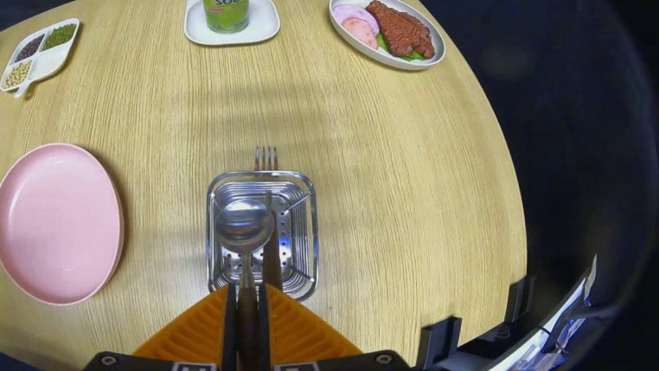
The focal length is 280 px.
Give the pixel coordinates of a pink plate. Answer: column 56, row 224
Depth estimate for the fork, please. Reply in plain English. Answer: Relative to the camera, the fork sits at a depth of 11.9 inches.
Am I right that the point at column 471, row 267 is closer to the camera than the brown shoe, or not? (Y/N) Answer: This photo doesn't show any brown shoe.
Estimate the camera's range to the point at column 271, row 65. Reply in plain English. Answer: Judging by eye, the point at column 271, row 65 is 13.4 inches from the camera.
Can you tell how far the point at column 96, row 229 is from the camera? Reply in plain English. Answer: The estimated depth of the point at column 96, row 229 from the camera is 8.9 inches.
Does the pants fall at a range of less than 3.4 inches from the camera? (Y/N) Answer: I don't see the pants anywhere in the frame.
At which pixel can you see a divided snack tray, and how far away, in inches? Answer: column 38, row 55, 9.1 inches
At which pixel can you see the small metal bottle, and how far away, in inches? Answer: The camera can't see the small metal bottle from here.
